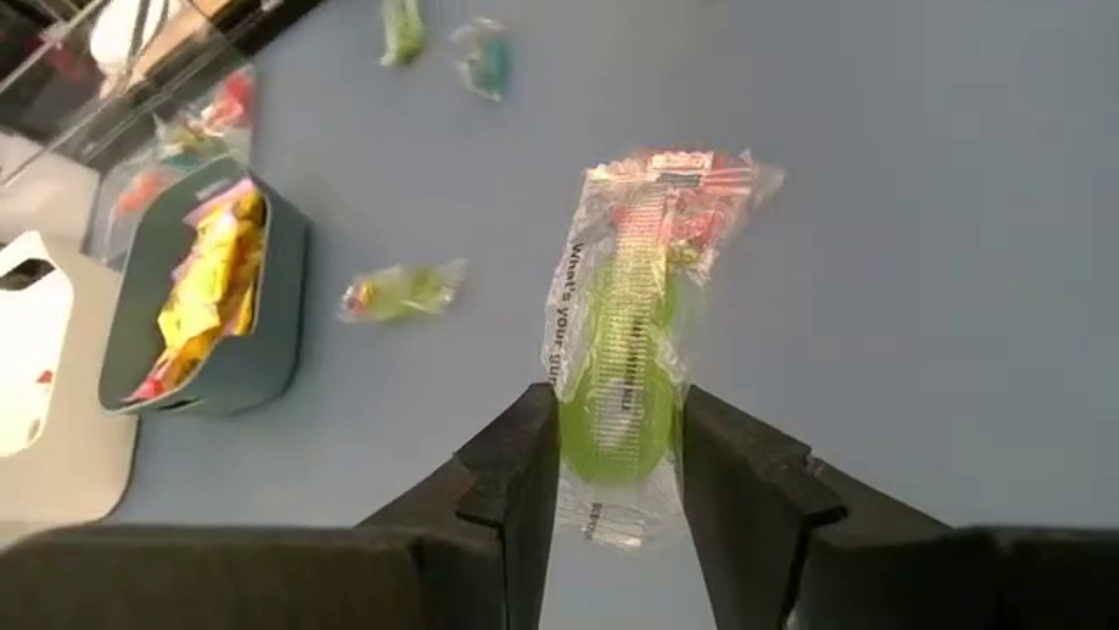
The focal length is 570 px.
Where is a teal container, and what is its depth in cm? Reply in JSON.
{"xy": [242, 375], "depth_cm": 30.9}
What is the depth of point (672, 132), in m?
0.28
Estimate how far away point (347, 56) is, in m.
0.44
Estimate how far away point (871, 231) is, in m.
0.22
